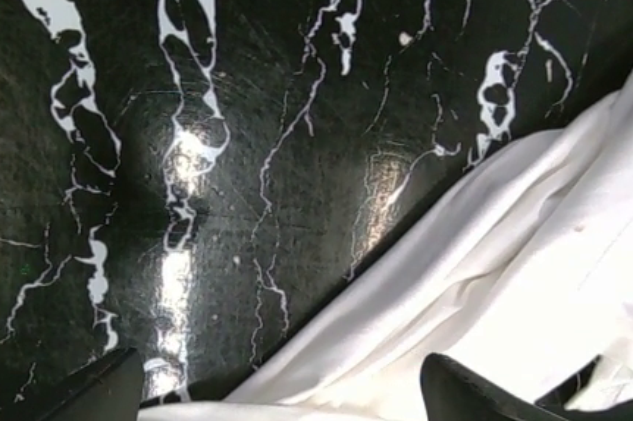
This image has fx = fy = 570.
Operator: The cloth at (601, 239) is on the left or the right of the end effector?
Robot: Right.
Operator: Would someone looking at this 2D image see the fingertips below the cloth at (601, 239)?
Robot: Yes.
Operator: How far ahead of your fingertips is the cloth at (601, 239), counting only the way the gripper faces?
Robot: Around 5.0 in.
